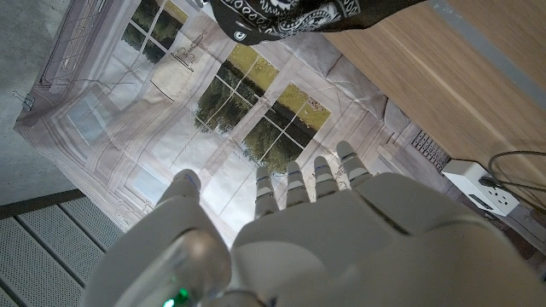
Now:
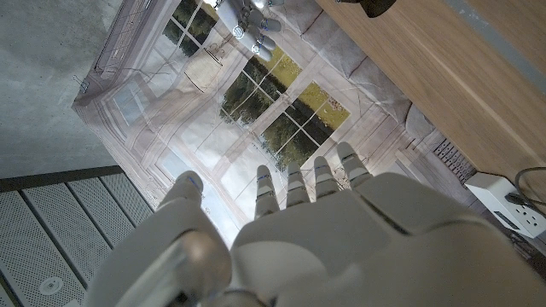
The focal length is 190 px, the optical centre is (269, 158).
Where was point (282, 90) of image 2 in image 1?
[260, 94]
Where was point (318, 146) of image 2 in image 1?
[302, 148]
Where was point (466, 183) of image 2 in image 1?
[442, 171]
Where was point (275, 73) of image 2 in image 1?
[252, 76]
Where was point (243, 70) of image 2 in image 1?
[217, 75]
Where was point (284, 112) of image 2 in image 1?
[264, 116]
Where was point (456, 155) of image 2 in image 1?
[432, 145]
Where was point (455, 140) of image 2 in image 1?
[430, 131]
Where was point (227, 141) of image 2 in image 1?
[205, 153]
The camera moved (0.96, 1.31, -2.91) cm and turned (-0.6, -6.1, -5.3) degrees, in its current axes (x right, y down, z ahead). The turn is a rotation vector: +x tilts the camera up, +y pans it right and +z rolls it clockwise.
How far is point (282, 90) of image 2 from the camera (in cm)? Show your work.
Same point in image 1: (260, 94)
Lens distortion: small, but non-square pixels can throw off triangulation
Depth ≈ 59.0 cm
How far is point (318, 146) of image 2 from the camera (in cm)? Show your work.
Same point in image 1: (302, 148)
Lens distortion: small
With the camera's turn undone = (302, 148) rotated by (0.6, 6.1, 5.3) degrees = (324, 150)
Shift in x = 324 - 318 = 6 px, too small to triangulate
Depth ≈ 53.8 cm
